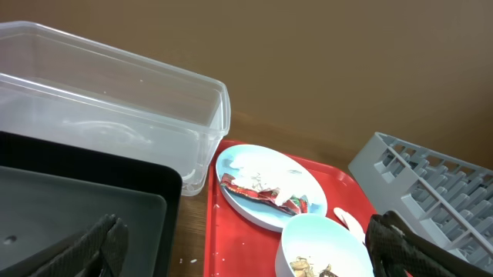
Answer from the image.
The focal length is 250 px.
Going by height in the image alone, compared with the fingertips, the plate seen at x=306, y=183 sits higher.
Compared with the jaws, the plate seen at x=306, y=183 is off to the right.
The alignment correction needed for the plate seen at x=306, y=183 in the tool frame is 0.101 metres right and 0.184 metres down.
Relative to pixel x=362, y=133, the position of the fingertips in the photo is lower.
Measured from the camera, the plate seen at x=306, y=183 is 0.428 metres away.
